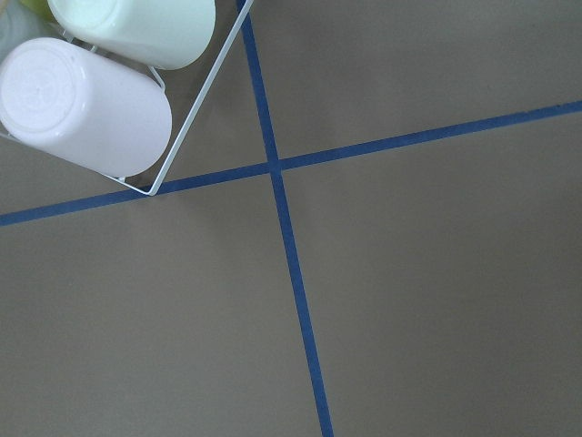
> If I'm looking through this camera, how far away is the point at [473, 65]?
15.1 inches
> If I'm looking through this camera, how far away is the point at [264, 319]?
14.9 inches
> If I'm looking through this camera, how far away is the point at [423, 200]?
15.0 inches
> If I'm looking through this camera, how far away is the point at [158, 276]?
14.9 inches
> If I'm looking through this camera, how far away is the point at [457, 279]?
15.0 inches
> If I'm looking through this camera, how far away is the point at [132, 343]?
14.8 inches
